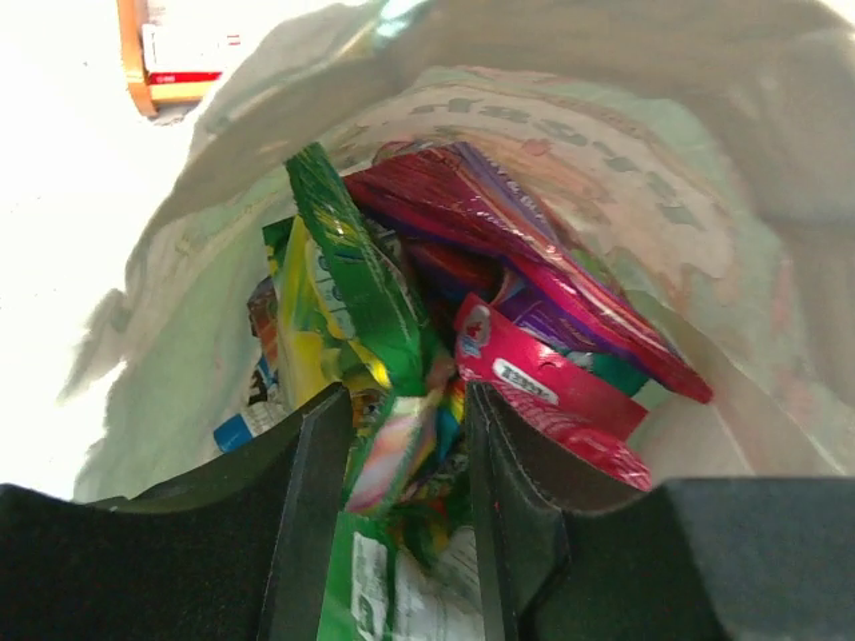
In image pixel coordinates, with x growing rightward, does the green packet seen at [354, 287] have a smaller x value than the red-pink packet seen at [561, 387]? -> yes
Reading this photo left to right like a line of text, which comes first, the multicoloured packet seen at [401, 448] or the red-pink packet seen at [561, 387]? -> the multicoloured packet
